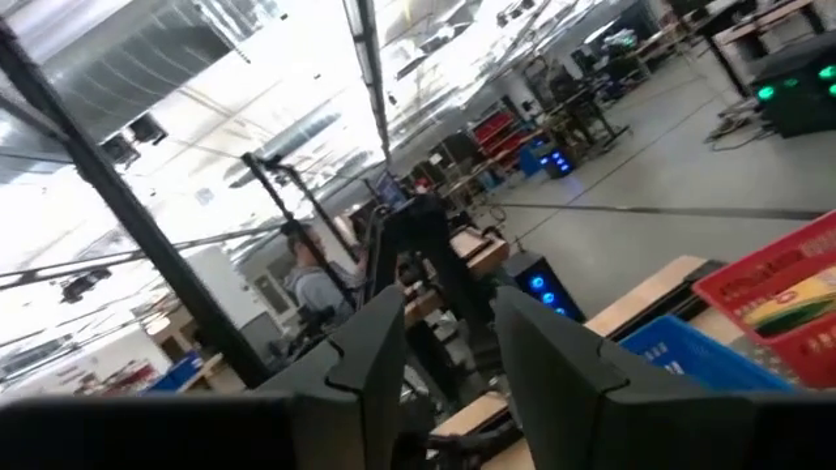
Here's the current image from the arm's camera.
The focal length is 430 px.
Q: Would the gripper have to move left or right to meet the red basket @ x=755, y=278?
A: right
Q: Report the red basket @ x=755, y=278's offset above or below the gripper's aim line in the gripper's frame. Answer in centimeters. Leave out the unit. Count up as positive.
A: -11
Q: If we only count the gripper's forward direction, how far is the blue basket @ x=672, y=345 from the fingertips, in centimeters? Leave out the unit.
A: 22
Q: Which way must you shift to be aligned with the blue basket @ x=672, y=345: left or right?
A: right
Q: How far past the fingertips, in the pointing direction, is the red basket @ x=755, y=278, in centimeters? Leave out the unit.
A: 24
